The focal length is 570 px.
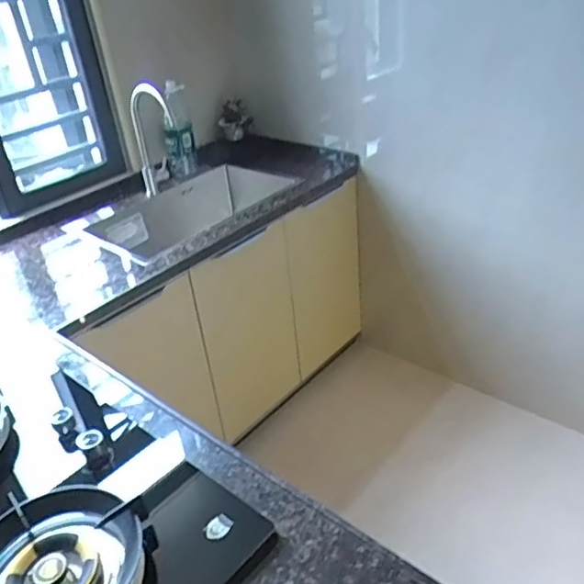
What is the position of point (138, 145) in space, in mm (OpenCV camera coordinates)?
(-465, -443, 1726)

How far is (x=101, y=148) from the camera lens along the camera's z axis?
182.3 centimetres

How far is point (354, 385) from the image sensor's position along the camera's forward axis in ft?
6.587

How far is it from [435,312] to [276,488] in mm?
1072

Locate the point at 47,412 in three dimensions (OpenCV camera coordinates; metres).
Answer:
(-0.777, 0.383, 1.813)

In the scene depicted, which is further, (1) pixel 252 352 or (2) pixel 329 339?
(2) pixel 329 339

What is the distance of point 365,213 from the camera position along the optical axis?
1652 millimetres

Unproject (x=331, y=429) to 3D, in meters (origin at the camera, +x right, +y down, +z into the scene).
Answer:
(0.138, 0.485, 2.017)

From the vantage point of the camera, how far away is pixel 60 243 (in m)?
1.615

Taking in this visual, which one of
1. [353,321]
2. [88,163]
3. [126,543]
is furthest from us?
[353,321]

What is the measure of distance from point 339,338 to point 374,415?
0.300 meters

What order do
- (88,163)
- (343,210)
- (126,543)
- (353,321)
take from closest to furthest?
(126,543)
(343,210)
(88,163)
(353,321)

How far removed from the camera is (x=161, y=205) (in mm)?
1815

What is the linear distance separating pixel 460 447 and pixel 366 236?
79.9cm

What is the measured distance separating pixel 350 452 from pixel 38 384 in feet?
3.490

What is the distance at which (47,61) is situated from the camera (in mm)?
1657

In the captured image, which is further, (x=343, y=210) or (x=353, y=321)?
(x=353, y=321)

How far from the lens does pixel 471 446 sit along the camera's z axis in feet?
6.178

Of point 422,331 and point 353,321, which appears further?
point 353,321

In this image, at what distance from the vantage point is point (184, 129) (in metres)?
1.787

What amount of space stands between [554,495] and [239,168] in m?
1.414

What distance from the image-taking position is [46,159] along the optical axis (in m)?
1.816

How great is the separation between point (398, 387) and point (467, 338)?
0.314 metres
